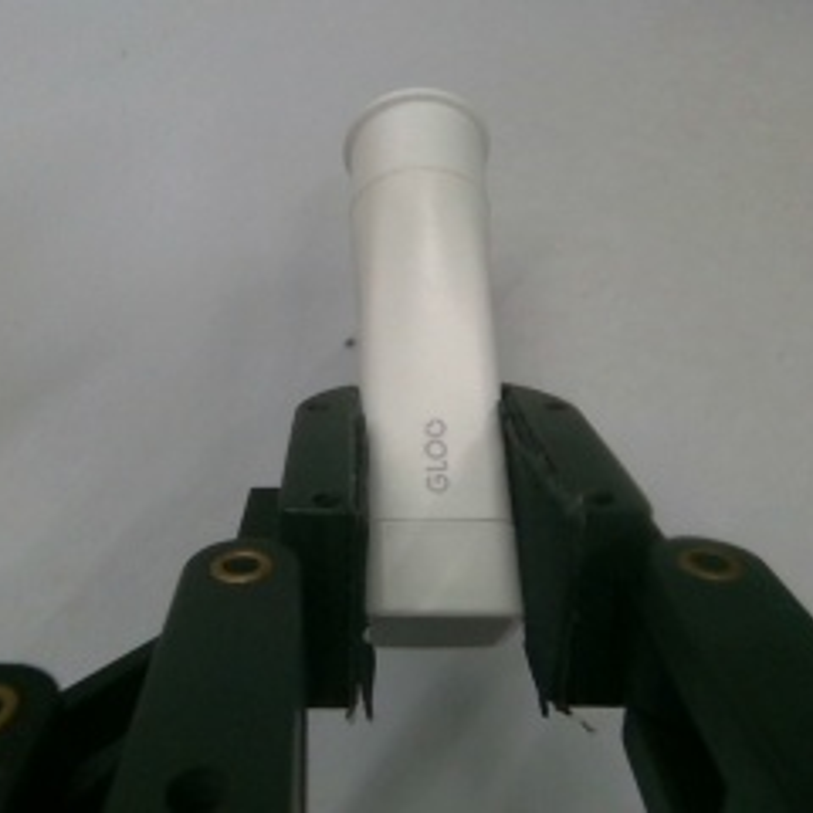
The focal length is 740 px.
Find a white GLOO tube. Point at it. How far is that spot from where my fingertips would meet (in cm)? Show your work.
Where the fingertips would meet: pixel (415, 455), depth ≈ 11.4 cm
White GLOO tube: pixel (445, 597), depth ≈ 8.1 cm
Ahead = object depth − fingertip depth = 8.1 − 11.4 = -3.3 cm
Right of the fingertips ≈ 0.1 cm
Down from the fingertips ≈ 1.4 cm
Total distance = √(ahead² + right² + down²) = √((-3.3)² + 0.1² + 1.4²) = 3.6 cm
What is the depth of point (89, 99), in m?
0.213
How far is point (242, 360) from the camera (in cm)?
16.1
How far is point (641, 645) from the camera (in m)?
0.071
